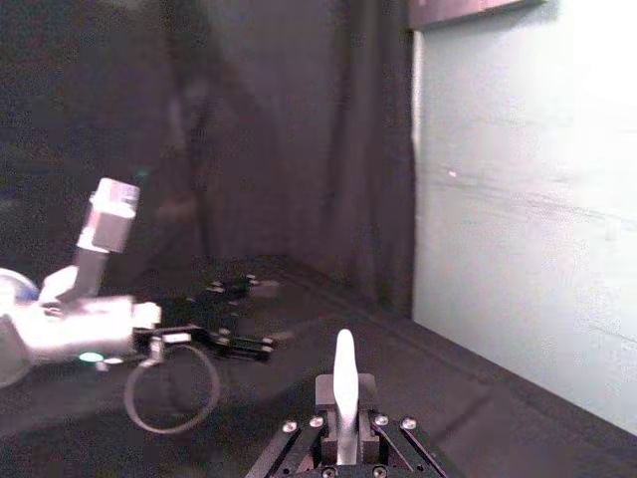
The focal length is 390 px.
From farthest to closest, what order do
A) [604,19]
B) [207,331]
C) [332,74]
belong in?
1. [332,74]
2. [604,19]
3. [207,331]

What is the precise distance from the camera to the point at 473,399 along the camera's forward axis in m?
0.44

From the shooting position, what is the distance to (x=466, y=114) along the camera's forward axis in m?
0.77

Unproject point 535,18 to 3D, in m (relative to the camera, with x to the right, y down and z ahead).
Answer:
(0.356, -0.362, 0.634)

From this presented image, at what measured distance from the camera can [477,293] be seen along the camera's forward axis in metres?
0.83

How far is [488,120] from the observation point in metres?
0.74

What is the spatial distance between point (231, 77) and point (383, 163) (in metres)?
0.36

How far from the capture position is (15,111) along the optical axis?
0.61 meters

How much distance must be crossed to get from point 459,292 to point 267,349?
614 millimetres

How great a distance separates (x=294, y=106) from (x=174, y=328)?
1.862ft

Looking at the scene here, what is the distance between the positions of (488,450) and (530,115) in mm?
554

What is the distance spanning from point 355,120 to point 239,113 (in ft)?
0.80

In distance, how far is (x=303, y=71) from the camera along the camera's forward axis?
78.5cm

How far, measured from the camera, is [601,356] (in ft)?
2.17

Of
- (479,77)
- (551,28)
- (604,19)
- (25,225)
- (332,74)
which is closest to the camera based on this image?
(604,19)

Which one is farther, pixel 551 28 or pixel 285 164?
pixel 285 164

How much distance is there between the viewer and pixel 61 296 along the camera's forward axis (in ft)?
1.08

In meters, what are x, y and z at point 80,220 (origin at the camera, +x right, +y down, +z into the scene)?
(-0.433, -0.035, 0.708)

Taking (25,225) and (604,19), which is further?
(25,225)

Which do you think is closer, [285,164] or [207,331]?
[207,331]

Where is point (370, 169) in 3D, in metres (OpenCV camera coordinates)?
(0.117, -0.155, 0.874)

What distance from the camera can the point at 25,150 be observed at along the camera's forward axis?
2.088ft

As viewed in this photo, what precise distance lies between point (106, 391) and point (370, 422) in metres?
0.46
